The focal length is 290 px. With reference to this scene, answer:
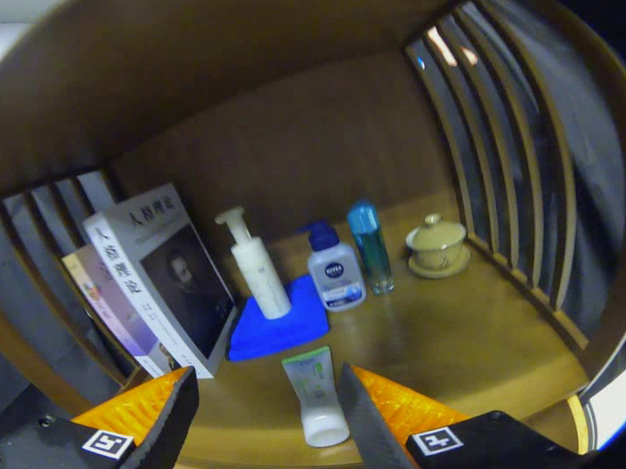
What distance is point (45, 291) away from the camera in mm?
231

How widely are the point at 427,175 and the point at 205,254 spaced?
0.371 meters

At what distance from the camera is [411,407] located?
0.091 m

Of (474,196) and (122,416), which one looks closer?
(122,416)

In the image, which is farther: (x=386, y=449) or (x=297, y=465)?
(x=297, y=465)

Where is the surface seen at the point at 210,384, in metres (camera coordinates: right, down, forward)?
(-0.121, 0.211, 0.298)

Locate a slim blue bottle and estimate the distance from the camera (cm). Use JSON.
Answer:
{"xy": [371, 247], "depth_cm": 36.5}

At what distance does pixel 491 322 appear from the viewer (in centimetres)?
25.8

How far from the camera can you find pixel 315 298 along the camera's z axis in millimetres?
412

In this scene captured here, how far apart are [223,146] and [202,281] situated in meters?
0.236

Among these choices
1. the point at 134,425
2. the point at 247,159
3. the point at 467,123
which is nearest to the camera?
the point at 134,425

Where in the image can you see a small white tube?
(316, 400)

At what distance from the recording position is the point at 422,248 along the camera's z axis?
367 millimetres

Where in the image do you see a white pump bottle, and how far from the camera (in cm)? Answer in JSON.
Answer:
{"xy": [256, 266], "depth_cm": 37.9}

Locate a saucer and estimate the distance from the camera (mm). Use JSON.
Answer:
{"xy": [451, 270], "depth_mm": 359}

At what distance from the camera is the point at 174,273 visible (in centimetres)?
33.1

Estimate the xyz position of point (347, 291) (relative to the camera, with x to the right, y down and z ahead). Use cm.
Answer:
(4.6, 8.3, 36.9)

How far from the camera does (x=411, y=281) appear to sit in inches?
15.27

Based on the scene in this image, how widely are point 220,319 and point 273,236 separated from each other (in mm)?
171

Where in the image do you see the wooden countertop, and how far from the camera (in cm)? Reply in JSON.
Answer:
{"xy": [461, 343], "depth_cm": 25.1}

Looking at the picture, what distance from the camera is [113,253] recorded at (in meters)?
0.255

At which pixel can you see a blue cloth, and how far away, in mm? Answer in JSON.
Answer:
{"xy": [278, 326], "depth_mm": 358}

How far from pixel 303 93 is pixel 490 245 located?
358 millimetres
